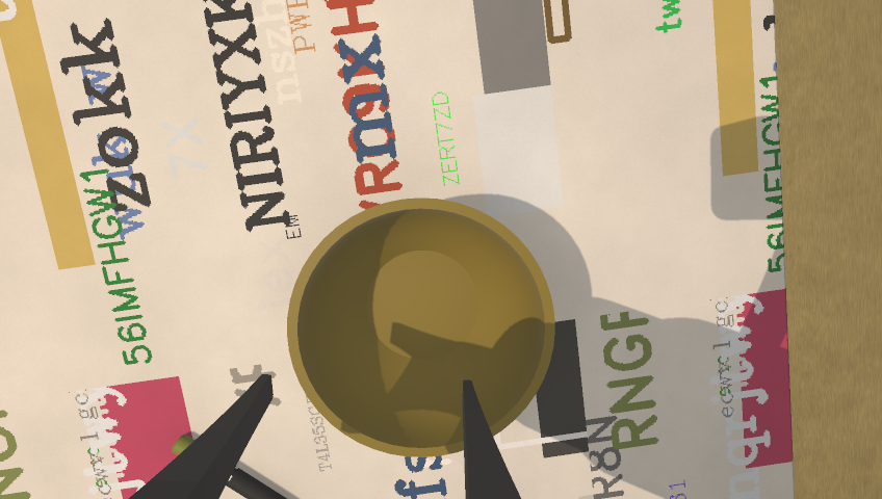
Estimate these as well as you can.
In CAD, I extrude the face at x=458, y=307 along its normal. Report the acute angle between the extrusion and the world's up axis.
~0°
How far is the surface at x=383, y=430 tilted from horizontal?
~83°
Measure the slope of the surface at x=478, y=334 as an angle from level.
~43°
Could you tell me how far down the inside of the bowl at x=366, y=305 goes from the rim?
~37 mm
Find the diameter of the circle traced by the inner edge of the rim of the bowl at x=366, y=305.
~85 mm
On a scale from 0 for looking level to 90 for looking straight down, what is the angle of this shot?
~82°
